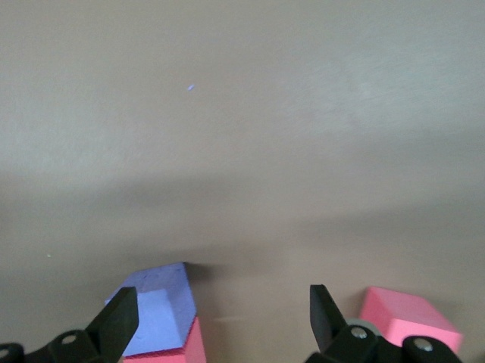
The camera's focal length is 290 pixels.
Tell me the horizontal and vertical moves to align the end effector with the red block near <402, 315>. Right: 15.5 centimetres and down: 7.3 centimetres.
Tell me the horizontal and vertical moves to align the end effector with the purple block near <167, 311>. Left: 5.8 centimetres and down: 7.0 centimetres.
what's the forward distance to the purple block near <167, 311> from the fingertips along the gripper's axis About 9.5 centimetres.
Moving forward 6 centimetres along where it's aimed, does the hand stay short of the red block near <402, 315>? Answer yes or no. Yes.
